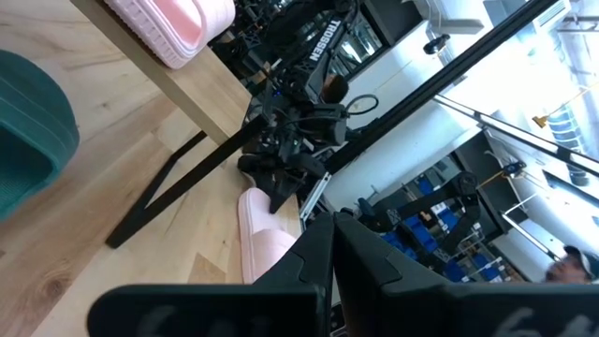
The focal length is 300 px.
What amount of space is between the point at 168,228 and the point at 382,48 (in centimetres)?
461.3

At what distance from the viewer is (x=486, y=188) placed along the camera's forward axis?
158.01 inches

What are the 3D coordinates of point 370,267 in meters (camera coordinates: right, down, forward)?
(0.015, 0.021, 0.066)

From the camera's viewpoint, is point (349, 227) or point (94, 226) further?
point (94, 226)

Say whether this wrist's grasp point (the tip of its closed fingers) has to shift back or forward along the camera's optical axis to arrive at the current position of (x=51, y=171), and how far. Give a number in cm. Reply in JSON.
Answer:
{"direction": "forward", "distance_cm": 9.2}

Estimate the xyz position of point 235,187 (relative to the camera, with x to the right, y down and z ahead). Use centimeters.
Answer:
(-12.0, 2.9, 54.1)

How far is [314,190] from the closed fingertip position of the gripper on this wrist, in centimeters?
69.1

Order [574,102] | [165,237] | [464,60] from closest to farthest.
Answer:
1. [165,237]
2. [464,60]
3. [574,102]

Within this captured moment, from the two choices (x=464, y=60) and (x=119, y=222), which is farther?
(x=464, y=60)

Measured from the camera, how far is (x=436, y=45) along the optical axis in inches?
168.12

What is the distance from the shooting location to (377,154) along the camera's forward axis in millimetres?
4148

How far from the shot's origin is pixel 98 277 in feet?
0.77

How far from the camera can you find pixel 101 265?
242 mm

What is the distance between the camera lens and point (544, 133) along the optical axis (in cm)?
297.2

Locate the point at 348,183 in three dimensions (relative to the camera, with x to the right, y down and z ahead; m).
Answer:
(0.647, 0.160, 4.266)

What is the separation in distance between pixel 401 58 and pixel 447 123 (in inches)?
45.97

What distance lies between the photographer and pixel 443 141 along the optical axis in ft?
13.13

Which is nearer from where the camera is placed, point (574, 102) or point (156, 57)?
point (156, 57)

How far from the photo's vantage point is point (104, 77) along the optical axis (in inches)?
16.46

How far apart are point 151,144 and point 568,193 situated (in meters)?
4.25

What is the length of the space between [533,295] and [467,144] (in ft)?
14.82

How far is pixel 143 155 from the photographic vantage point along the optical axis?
1.249ft

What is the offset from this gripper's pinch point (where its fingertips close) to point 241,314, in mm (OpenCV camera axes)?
(-17, -2, -73)

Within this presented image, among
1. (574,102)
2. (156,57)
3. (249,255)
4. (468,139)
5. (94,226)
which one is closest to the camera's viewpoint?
(156,57)

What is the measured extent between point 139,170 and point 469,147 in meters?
4.37

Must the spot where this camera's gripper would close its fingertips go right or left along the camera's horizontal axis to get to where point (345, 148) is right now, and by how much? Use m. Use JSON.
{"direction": "right", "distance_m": 0.107}

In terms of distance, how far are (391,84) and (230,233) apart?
445.0cm
